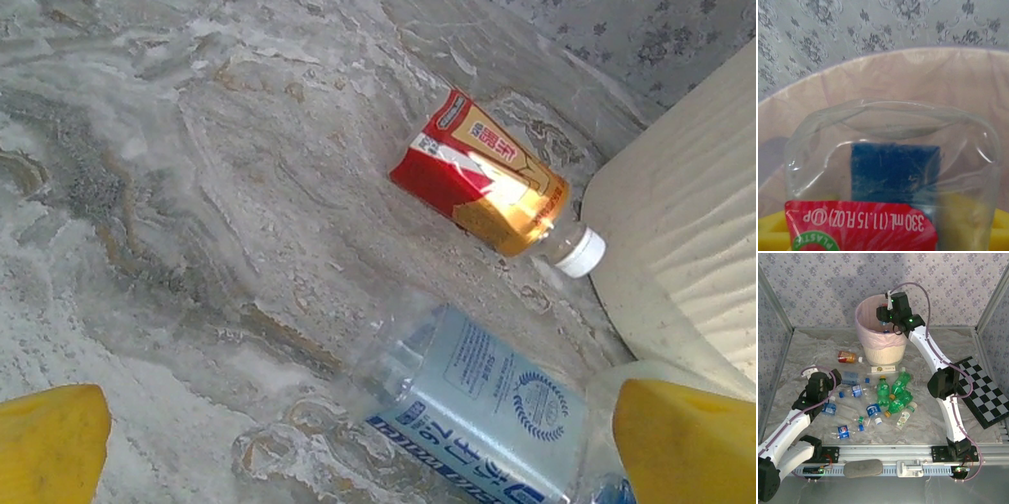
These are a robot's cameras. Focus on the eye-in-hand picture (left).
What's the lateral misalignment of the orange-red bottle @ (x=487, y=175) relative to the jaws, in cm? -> right 7.1
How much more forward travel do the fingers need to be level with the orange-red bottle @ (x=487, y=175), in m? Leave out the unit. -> 0.193
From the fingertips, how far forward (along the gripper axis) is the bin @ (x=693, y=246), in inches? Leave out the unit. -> 6.8
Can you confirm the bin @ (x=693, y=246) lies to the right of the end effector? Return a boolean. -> True
